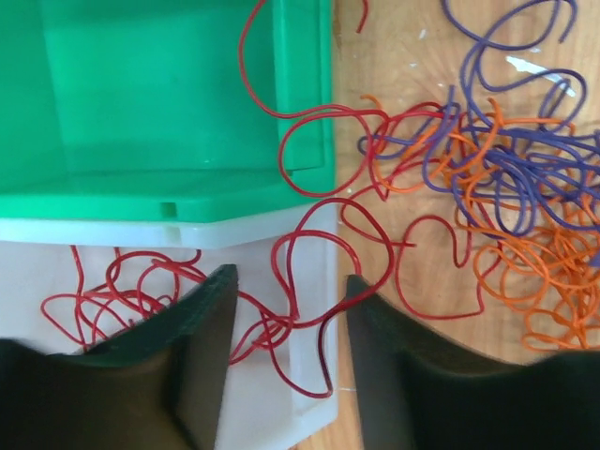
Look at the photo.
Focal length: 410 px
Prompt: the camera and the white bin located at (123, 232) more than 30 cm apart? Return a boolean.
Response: False

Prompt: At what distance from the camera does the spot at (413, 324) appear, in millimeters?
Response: About 96 mm

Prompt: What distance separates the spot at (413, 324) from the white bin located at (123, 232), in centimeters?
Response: About 11.9 cm

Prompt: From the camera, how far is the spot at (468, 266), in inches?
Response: About 8.4 in

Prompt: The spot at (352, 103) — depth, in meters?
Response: About 0.205 m

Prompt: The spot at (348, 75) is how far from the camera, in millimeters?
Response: About 202 mm

